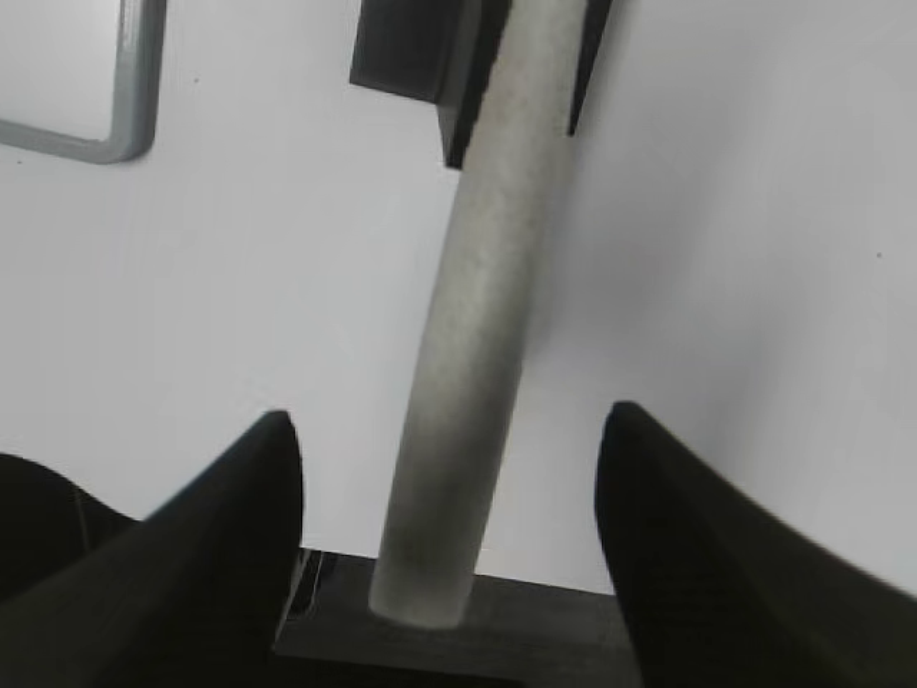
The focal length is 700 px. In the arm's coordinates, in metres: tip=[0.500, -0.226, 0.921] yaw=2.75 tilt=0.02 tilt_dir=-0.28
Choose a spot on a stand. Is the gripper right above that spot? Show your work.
Stand: at (417, 43)
Going straight down, the gripper lands at: (454, 465)
Gap right in the image ≈ -0.012 m
Gap up in the image ≈ 0.060 m
Image right, in the arm's axes = (cos(yaw), sin(yaw)) = (cos(2.75), sin(2.75)) = (-0.924, 0.382)
Image up, in the arm's axes = (-sin(yaw), cos(yaw)) = (-0.382, -0.924)
Move = gap right × image right + gap up × image up = -0.012 × (-0.924, 0.382) + 0.060 × (-0.382, -0.924) = (-0.012, -0.060) m
New position = tip + move = (0.500, -0.226) + (-0.012, -0.060) = (0.488, -0.286) m
Distance to move = √((-0.012)² + (-0.060)²) = 0.061 m
Lined up (within 0.02 m)? 0.061 ≥ 0.02, so no
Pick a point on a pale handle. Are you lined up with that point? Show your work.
Pale handle: at (480, 317)
Going straight down, the gripper lands at: (454, 465)
Gap right in the image ≈ 0.004 m
Gap up in the image ≈ 0.028 m
Image right, in the arm's axes = (cos(yaw), sin(yaw)) = (cos(2.75), sin(2.75)) = (-0.924, 0.382)
Image up, in the arm's axes = (-sin(yaw), cos(yaw)) = (-0.382, -0.924)
Move = gap right × image right + gap up × image up = 0.004 × (-0.924, 0.382) + 0.028 × (-0.382, -0.924) = (-0.014, -0.024) m
New position = tip + move = (0.500, -0.226) + (-0.014, -0.024) = (0.486, -0.250) m
Distance to move = √((-0.014)² + (-0.024)²) = 0.028 m
Lined up (within 0.02 m)? 0.028 ≥ 0.02, so no
